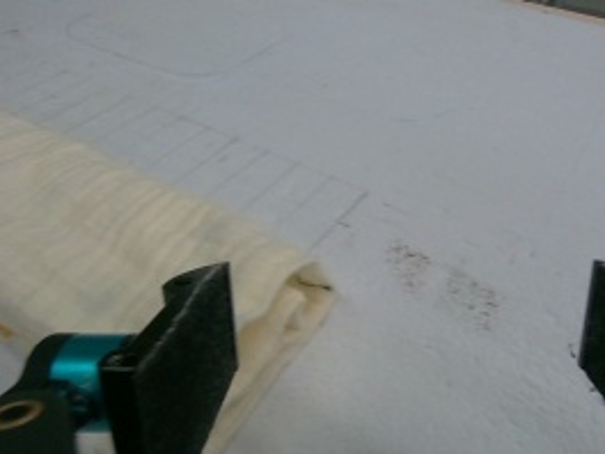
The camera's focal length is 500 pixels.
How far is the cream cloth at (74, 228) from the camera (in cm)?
18.5
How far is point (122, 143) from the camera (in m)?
0.250
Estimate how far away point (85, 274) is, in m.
0.159
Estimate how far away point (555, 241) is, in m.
0.207
